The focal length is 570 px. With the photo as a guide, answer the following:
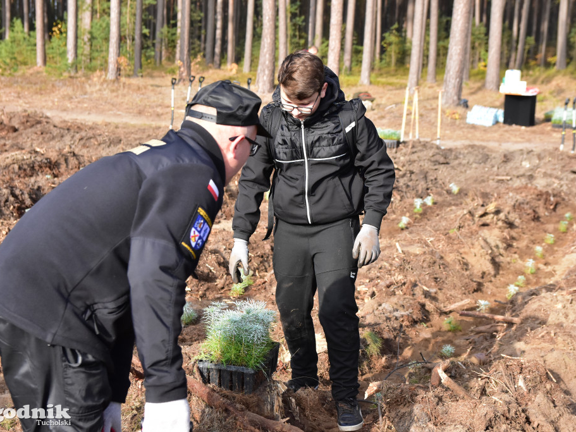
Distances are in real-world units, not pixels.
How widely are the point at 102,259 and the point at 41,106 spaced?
60.3 feet

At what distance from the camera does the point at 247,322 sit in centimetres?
354

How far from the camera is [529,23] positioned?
50684mm

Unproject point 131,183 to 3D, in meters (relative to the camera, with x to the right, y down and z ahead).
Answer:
(-0.50, -0.10, 1.82)

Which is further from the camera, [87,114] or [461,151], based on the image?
[87,114]

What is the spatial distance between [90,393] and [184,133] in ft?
3.04

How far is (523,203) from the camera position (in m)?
9.50

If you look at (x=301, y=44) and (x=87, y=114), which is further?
(x=301, y=44)

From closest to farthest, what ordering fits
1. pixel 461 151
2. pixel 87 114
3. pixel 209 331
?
1. pixel 209 331
2. pixel 461 151
3. pixel 87 114

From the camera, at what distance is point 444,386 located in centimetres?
390

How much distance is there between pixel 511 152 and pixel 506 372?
378 inches

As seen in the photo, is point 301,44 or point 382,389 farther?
point 301,44

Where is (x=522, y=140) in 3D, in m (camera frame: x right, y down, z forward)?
(6.30, -2.04, 15.43)

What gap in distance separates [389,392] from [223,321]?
4.18 feet

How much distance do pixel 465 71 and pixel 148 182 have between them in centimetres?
2970

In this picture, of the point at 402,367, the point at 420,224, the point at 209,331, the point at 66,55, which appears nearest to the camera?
the point at 209,331

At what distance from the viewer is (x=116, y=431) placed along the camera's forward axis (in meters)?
2.20

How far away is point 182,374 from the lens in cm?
177

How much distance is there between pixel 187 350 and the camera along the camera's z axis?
418 cm

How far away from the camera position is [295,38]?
36478 mm

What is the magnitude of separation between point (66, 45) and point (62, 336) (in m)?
29.7

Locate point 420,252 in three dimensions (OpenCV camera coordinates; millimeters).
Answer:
(1672, 464, 7249)

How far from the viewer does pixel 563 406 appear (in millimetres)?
3640
